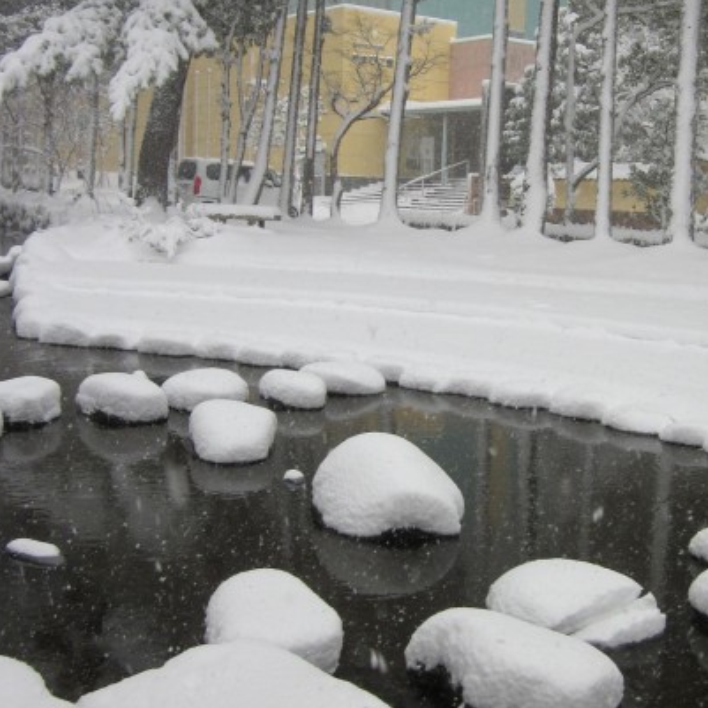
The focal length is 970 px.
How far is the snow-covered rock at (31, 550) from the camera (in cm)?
536.3
